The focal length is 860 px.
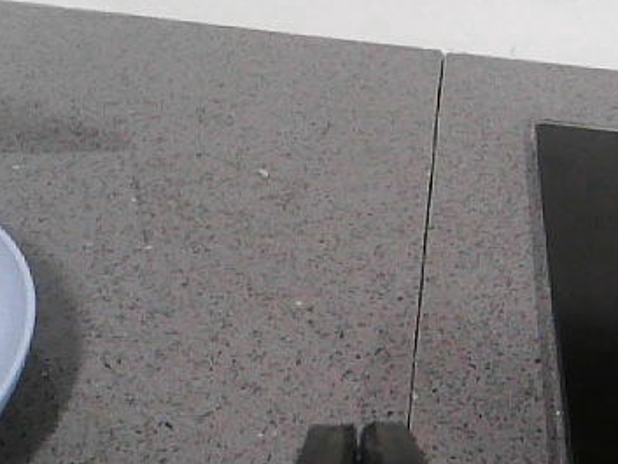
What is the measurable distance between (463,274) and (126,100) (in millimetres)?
235

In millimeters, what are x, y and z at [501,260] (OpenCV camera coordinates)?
(90, 13, 401)

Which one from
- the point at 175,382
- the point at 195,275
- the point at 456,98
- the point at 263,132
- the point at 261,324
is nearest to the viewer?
the point at 175,382

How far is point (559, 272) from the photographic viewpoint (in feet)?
1.27

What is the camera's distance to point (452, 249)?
0.41 meters

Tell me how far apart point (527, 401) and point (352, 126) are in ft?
0.73

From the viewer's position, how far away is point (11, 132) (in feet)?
1.58

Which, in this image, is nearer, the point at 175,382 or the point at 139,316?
the point at 175,382

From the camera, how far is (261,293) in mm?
377

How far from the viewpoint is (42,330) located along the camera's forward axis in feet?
1.16

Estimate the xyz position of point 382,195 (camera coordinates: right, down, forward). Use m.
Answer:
(0.038, -0.019, 0.443)

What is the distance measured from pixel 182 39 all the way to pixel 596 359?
1.196 ft

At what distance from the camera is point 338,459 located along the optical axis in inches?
4.04

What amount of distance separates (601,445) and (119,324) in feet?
0.63

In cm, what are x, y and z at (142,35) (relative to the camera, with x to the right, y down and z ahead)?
(-10.8, -12.9, 58.8)

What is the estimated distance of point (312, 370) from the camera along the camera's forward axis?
0.34m

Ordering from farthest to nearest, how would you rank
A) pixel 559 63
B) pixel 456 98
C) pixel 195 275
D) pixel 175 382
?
1. pixel 559 63
2. pixel 456 98
3. pixel 195 275
4. pixel 175 382

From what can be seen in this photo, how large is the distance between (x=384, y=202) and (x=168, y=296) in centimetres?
12.5

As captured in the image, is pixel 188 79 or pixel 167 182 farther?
pixel 188 79

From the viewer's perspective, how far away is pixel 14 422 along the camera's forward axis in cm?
31.4

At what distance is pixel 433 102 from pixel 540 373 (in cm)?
23.4

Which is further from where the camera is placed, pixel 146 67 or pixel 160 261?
pixel 146 67

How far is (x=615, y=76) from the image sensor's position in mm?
567
